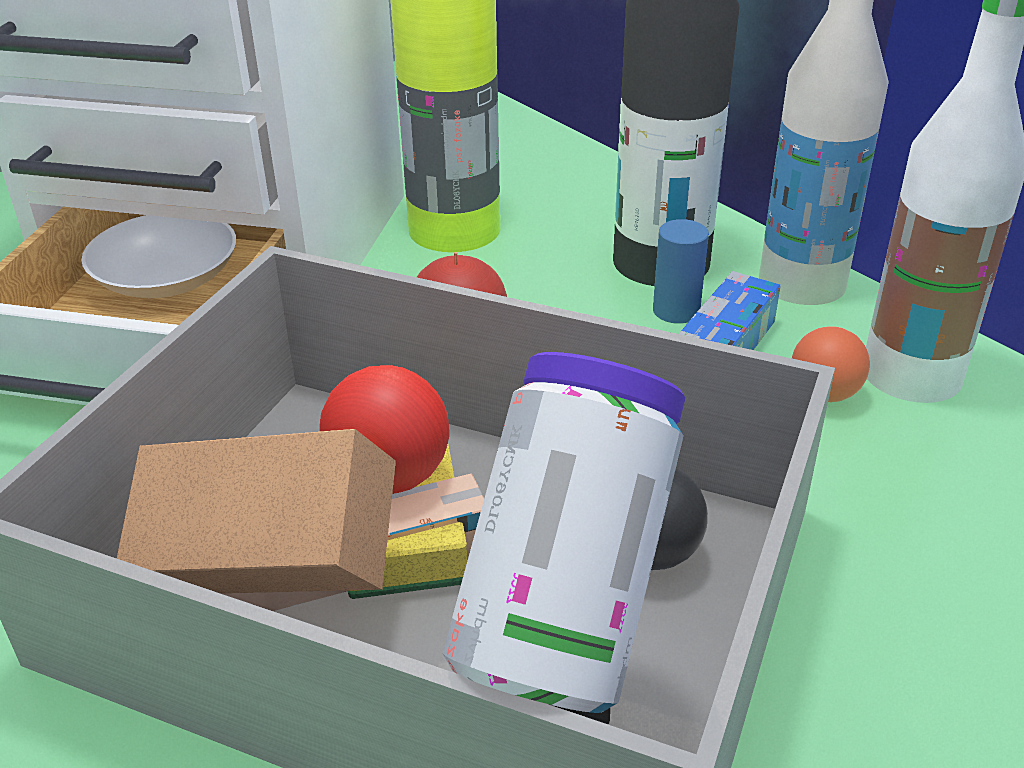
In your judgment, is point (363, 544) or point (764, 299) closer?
point (363, 544)

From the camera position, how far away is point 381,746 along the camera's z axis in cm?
53.1

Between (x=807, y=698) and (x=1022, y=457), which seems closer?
(x=807, y=698)

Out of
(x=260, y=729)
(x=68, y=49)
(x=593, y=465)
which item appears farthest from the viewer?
(x=68, y=49)

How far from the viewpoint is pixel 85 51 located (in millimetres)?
745

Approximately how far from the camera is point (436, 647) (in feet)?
2.11

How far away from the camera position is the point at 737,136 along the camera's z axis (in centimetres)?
174.6

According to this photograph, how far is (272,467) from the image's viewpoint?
0.60 metres

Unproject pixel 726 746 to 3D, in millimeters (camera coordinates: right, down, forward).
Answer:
(97, 165, 496)

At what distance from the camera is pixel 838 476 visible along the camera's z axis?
76.2 centimetres

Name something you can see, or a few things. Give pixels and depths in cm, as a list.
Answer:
- cylinder [680,270]: 88.3 cm
- box [262,512]: 58.7 cm

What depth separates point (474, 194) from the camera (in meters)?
0.98

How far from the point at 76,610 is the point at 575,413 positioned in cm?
29.2

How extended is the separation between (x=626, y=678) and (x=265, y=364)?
1.161 feet

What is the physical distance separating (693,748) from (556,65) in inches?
58.85

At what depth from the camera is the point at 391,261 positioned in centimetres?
100.0

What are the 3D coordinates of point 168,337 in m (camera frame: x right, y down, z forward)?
(-0.219, -0.030, 0.696)

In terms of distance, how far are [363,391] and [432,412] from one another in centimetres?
4.3
